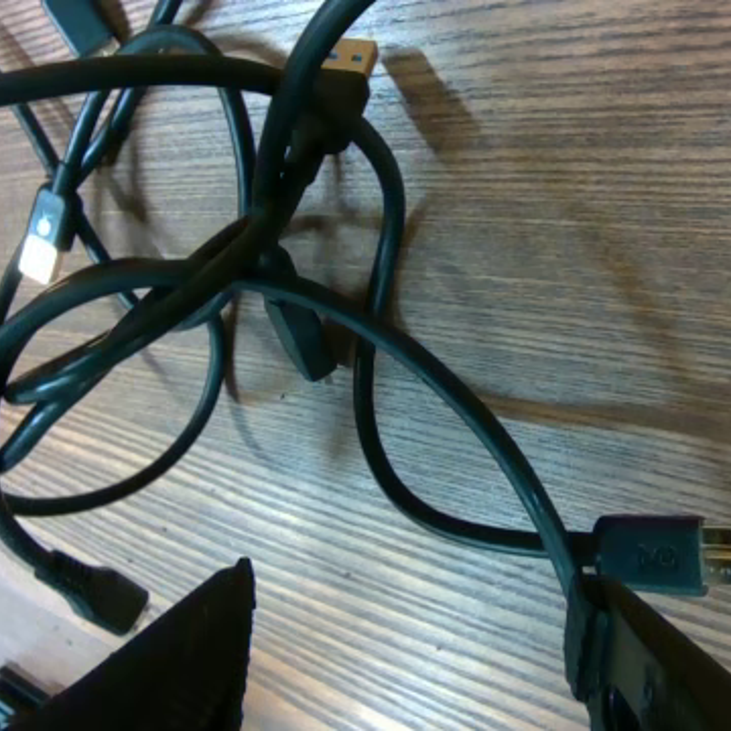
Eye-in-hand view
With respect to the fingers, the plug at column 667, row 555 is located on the right.
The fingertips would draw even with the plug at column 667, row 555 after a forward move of 0.027 m.
